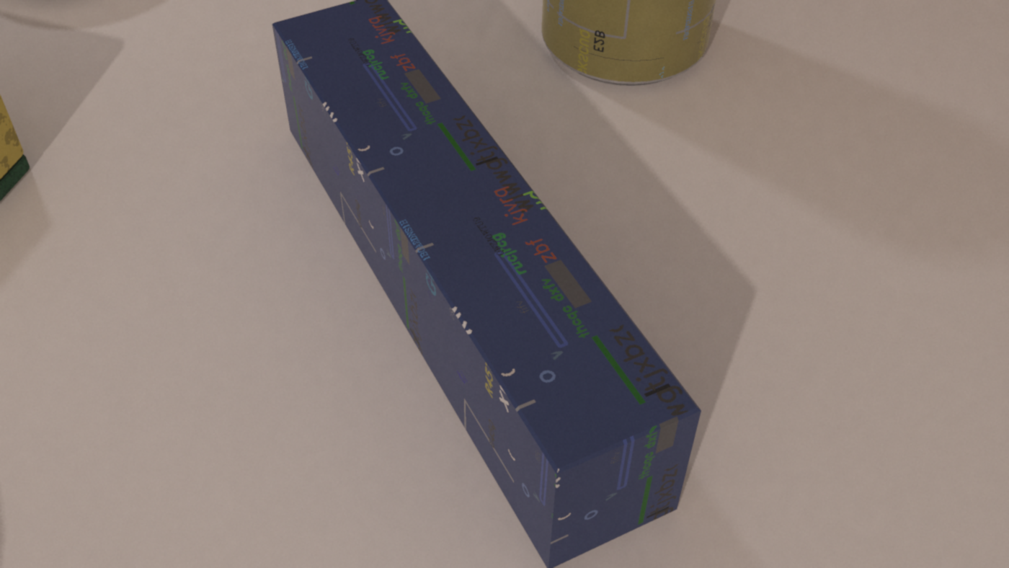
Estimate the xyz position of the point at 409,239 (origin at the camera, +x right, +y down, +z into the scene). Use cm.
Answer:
(-2.6, -1.2, 30.5)

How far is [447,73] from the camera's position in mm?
430

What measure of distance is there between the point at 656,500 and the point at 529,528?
0.034m

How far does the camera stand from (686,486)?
1.014ft

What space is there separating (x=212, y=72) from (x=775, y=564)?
0.903ft

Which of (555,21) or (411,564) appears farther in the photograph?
(555,21)

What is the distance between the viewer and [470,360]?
290 mm

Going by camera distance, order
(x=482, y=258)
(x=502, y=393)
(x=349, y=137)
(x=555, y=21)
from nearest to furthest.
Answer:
1. (x=502, y=393)
2. (x=482, y=258)
3. (x=349, y=137)
4. (x=555, y=21)

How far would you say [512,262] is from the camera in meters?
0.299

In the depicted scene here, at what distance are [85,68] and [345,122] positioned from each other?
0.492 ft

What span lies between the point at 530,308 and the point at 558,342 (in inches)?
0.52

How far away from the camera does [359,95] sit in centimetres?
34.5

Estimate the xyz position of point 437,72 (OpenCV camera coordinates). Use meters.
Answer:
(-0.021, -0.067, 0.354)

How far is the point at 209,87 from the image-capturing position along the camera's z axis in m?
0.423

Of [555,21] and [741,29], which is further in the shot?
[741,29]

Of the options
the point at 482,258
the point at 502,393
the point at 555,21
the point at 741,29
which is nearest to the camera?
the point at 502,393

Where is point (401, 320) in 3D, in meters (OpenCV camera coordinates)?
(-0.032, 0.011, 0.348)

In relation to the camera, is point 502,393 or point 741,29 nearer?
point 502,393

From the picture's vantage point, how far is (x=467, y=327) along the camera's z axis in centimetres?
28.4

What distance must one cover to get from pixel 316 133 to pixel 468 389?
0.114 m

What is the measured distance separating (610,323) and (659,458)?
0.118ft

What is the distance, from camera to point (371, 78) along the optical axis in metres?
0.351

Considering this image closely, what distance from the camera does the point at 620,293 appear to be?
35.6 cm
